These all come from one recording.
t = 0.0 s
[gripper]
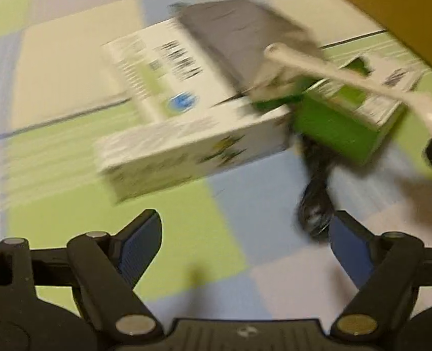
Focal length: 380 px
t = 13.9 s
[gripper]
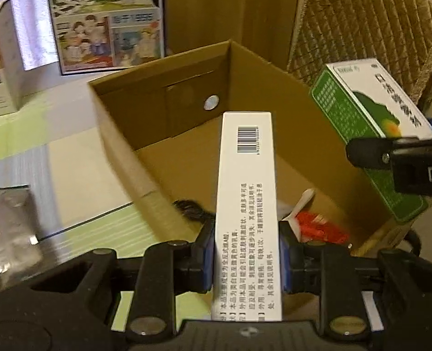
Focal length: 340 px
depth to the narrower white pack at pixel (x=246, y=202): 147 millimeters
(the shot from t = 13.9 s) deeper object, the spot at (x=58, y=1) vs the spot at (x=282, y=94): the spot at (x=58, y=1)
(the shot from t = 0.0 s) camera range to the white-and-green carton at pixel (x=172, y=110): 271 millimeters
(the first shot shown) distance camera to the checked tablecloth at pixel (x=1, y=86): 332 millimeters
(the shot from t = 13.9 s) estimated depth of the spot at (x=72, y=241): 380 millimeters
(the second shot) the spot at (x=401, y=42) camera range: 631 millimeters
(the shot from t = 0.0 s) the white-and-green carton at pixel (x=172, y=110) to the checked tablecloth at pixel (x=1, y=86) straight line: 200 millimeters
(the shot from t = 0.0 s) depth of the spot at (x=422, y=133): 277 millimeters
